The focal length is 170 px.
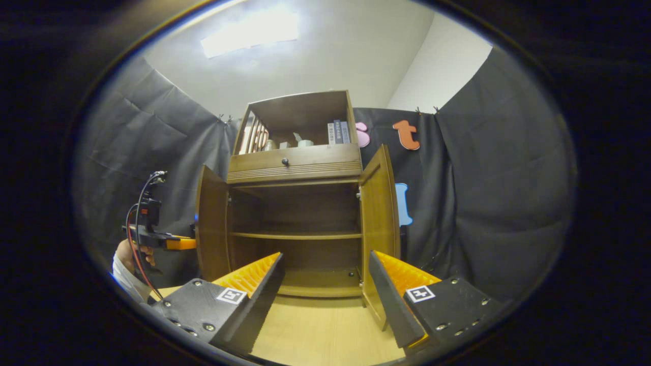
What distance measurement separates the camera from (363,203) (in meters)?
0.422

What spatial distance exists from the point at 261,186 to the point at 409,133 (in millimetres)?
884

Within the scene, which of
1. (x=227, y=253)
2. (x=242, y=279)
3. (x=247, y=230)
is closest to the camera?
(x=242, y=279)

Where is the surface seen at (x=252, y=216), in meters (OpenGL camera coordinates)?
(-0.311, -0.139, -0.619)

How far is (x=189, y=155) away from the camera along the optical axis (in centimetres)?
68.1

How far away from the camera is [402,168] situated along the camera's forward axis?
0.822 m

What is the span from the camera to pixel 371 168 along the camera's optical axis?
32.0cm

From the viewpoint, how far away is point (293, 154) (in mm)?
499

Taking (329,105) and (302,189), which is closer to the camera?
(302,189)

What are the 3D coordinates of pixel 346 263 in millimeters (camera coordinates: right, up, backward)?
(93, -398, -665)

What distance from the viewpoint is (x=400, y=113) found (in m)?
0.896

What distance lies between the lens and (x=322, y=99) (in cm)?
72.6

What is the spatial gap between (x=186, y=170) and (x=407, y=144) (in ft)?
4.231

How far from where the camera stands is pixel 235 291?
0.066 m

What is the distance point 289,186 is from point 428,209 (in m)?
0.746

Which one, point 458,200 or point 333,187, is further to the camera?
point 458,200

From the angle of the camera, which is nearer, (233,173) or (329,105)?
(233,173)

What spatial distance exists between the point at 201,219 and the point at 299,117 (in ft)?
2.606

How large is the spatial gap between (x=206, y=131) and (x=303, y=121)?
27.09 inches

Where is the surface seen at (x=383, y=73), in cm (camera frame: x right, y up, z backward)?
(62.1, 139.0, -127.2)

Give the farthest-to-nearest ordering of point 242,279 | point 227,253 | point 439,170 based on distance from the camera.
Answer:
point 439,170, point 227,253, point 242,279

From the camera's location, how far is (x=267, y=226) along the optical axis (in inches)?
27.90

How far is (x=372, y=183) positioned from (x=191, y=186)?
3.098 feet
